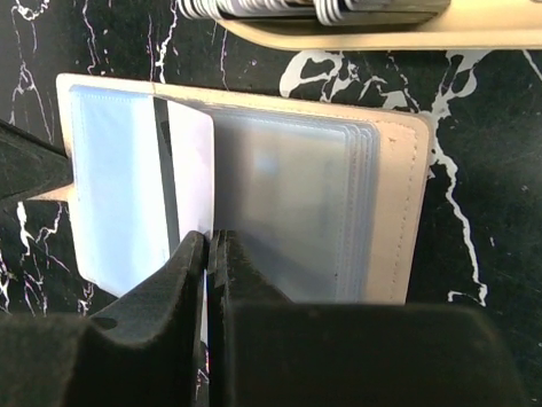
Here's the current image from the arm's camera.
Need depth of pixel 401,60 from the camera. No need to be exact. 5 in
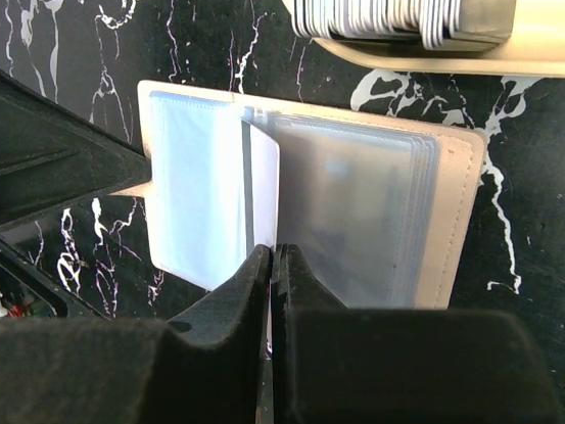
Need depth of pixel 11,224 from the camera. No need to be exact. 7 in
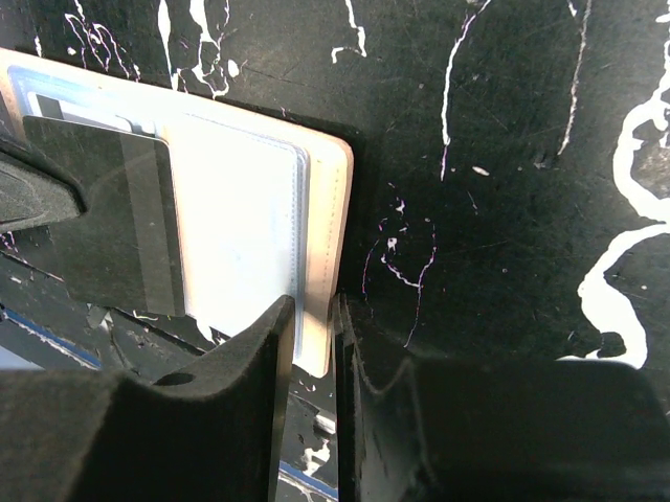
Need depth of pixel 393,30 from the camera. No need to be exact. 4 in
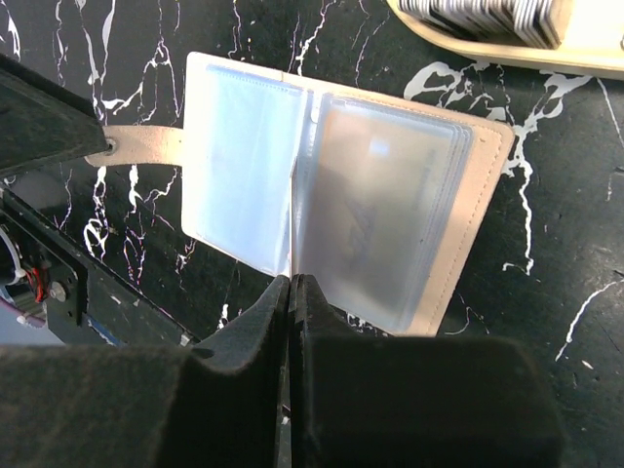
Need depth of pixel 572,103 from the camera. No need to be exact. 5 in
